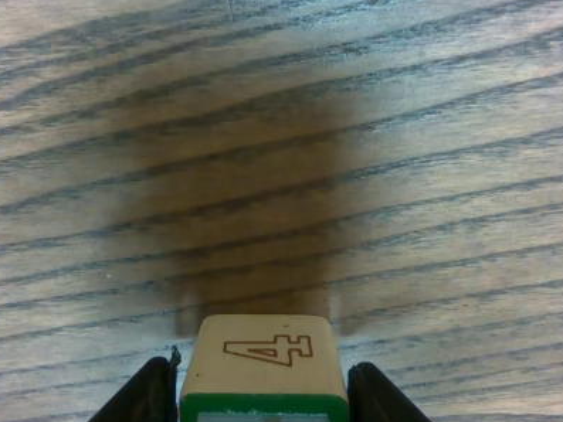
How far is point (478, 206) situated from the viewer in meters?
0.102

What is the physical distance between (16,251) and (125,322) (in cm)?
2.9

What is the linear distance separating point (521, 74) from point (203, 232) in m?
0.075

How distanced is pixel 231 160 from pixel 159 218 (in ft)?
0.068

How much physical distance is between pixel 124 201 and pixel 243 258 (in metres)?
0.029

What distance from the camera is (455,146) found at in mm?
99

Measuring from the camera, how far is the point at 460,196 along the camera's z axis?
102 mm

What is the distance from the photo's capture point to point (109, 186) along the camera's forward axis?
0.099m

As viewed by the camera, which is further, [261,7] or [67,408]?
[67,408]

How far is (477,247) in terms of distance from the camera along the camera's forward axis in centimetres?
10.4

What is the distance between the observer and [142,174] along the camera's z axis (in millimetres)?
99

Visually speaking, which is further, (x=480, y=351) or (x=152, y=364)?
(x=480, y=351)

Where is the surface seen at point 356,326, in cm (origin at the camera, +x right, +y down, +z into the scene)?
(1.8, 2.7, 10.9)

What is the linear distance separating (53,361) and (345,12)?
0.104 metres

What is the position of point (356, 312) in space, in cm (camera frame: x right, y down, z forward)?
(1.8, 2.4, 10.8)

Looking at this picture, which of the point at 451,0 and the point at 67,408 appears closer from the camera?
the point at 451,0

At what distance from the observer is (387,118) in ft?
0.319

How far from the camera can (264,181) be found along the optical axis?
3.94 inches

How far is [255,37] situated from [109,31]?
2.9 cm

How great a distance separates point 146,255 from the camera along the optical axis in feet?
0.339

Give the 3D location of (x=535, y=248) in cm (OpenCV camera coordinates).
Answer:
(5.8, 0.9, 10.5)
